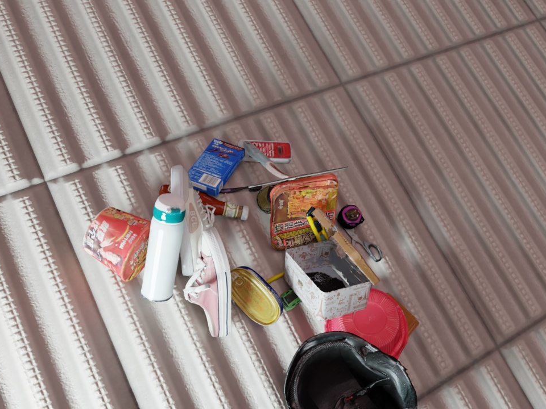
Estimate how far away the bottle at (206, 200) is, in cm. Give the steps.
Opposite edges: (160, 188), (248, 216)
True size across the line of sight ≈ 21.2 cm
Size in the image = sqrt((248 - 160)^2 + (216 - 188)^2) = 92 px
Focal length ≈ 520 px
Depth = focal length * true size / size in the image = 520 * 21.2 / 92 = 119.8 cm
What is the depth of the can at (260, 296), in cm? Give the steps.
Opposite edges: (231, 270), (278, 319)
True size across the line of sight ≈ 14.8 cm
Size in the image = sqrt((278 - 231)^2 + (319 - 270)^2) = 68 px
Depth = focal length * true size / size in the image = 520 * 14.8 / 68 = 113.2 cm
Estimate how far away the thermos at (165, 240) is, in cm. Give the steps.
Opposite edges: (171, 193), (154, 301)
True size across the line of sight ≈ 22.5 cm
Size in the image = sqrt((171 - 154)^2 + (301 - 193)^2) = 109 px
Depth = focal length * true size / size in the image = 520 * 22.5 / 109 = 107.3 cm
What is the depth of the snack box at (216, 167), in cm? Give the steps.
Opposite edges: (230, 143), (197, 190)
True size across the line of sight ≈ 13.4 cm
Size in the image = sqrt((230 - 197)^2 + (190 - 143)^2) = 57 px
Depth = focal length * true size / size in the image = 520 * 13.4 / 57 = 122.2 cm
